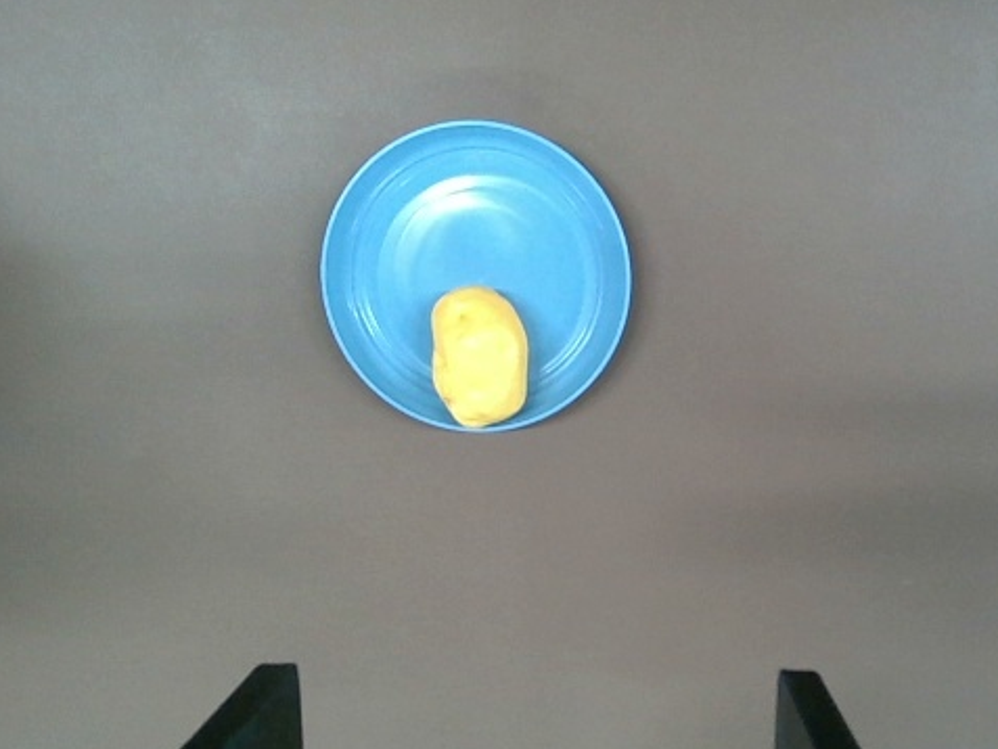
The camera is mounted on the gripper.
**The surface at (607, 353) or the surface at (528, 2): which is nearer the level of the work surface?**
the surface at (528, 2)

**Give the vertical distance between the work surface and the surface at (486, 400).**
around 5.0 centimetres

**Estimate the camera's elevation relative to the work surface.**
around 55.0 centimetres

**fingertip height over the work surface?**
around 40.1 centimetres

